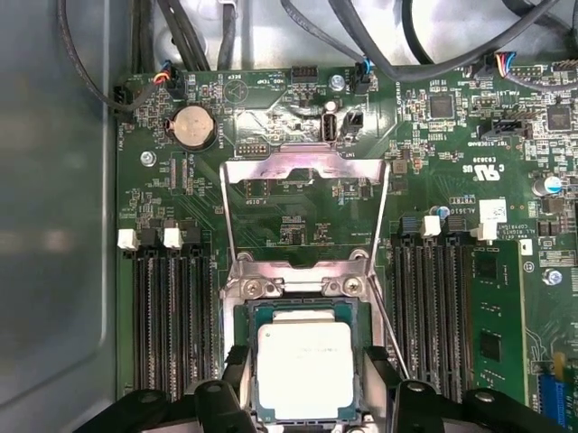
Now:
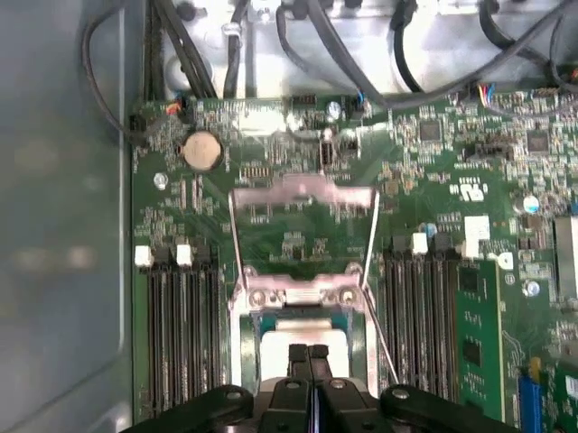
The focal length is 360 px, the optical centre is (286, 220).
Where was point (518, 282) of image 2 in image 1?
[538, 271]
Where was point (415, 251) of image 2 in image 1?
[427, 233]
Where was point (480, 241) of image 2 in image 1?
[498, 224]
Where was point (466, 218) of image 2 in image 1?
[481, 201]
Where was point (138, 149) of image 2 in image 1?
[124, 125]
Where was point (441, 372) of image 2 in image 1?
[454, 368]
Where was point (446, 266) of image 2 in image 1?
[460, 252]
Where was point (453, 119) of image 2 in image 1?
[467, 94]
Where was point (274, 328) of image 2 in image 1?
[271, 320]
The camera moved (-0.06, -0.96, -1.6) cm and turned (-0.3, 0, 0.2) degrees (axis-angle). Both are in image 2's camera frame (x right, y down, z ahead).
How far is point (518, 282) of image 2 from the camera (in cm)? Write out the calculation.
In image 1: (538, 271)
Lens distortion: small
Corrected for the turn = (538, 271) rotated by (0.3, 0, -0.2) degrees = (538, 268)
Shift in x = 538 - 518 = 20 px
Pixels from centre = 538 - 286 = 252 px
Depth = (focal length * move right - pixels from centre * move ahead) / shift = (360 * (-0.06) - 252 * (-1.6)) / 20 = (-21.6 - (-403.2)) / 20 = 381.6 / 20 = 19.1 cm
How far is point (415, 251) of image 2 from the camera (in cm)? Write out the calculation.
In image 1: (427, 233)
Lens distortion: small
Corrected for the turn = (427, 233) rotated by (0.3, 0, -0.2) degrees = (427, 231)
Shift in y = 231 - 251 = -20 px
Pixels from centre = 231 - 220 = 11 px
Depth = (focal length * move down - pixels from centre * move ahead) / shift = (360 * (-0.96) - 11 * (-1.6)) / (-20) = (-345.6 - (-17.6)) / (-20) = -328 / (-20) = 16.4 cm
